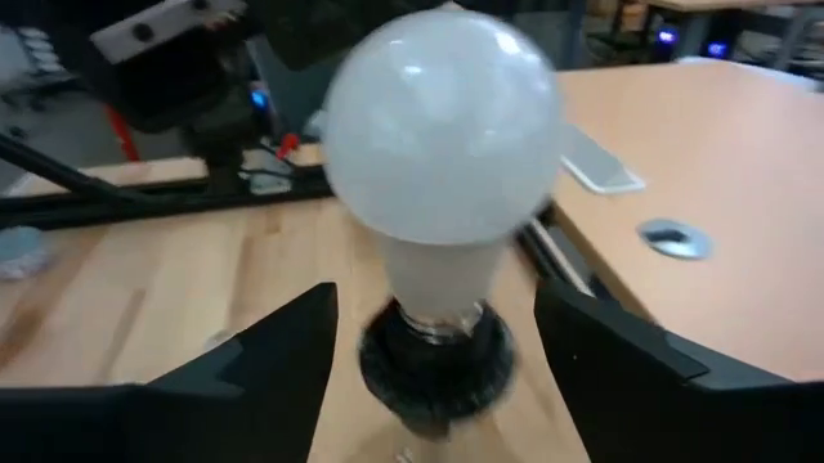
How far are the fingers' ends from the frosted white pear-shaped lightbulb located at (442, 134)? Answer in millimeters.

The frosted white pear-shaped lightbulb located at (442, 134) is 47 millimeters away.

